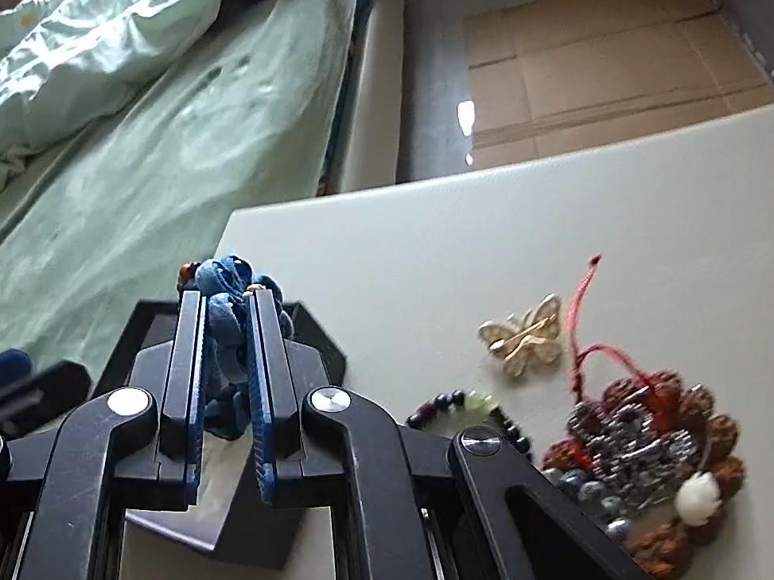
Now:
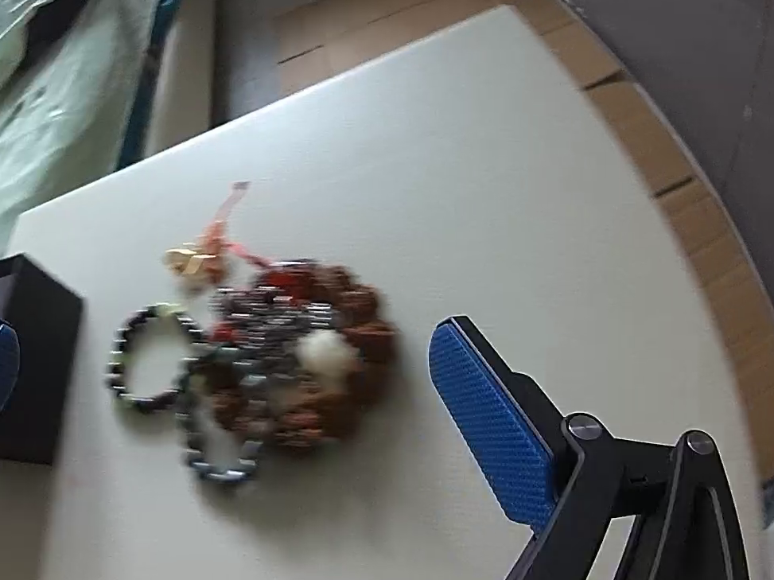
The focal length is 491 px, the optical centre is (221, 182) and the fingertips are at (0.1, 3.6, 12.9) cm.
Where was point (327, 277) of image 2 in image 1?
[694, 401]
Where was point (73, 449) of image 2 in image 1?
[319, 554]
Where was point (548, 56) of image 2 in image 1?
out of view
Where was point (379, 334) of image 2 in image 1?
[737, 476]
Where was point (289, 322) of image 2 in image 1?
[651, 452]
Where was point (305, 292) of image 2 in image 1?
[672, 418]
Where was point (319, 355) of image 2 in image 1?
[697, 502]
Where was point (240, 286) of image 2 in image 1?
[585, 391]
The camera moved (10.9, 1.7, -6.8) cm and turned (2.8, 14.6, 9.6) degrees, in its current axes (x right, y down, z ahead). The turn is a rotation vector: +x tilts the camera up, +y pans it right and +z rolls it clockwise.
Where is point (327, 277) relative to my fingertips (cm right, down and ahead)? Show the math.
Same point in image 1: (694, 401)
Lens distortion: too large to triangulate
Depth: about 20.6 cm
Right of the camera: about 4.6 cm
Down from the camera: about 4.1 cm
From the fingertips = (right, down, depth) - fingertips = (4.6, 4.1, 20.6) - (0.1, 3.6, 12.9) = (4.5, 0.5, 7.7) cm
Between the fingers? no
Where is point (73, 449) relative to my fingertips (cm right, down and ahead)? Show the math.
Same point in image 1: (319, 554)
Lens distortion: too large to triangulate
Depth: about 23.3 cm
Right of the camera: about -8.2 cm
Down from the camera: about 14.7 cm
From the fingertips = (right, down, depth) - fingertips = (-8.2, 14.7, 23.3) - (0.1, 3.6, 12.9) = (-8.3, 11.1, 10.4) cm
Between the fingers? no
